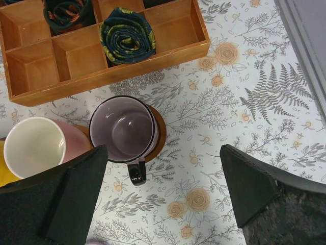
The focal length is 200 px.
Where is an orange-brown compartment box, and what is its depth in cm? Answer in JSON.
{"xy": [30, 71], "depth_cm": 37.9}
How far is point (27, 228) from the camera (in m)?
0.065
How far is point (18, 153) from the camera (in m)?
0.266
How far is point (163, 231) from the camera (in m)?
0.331
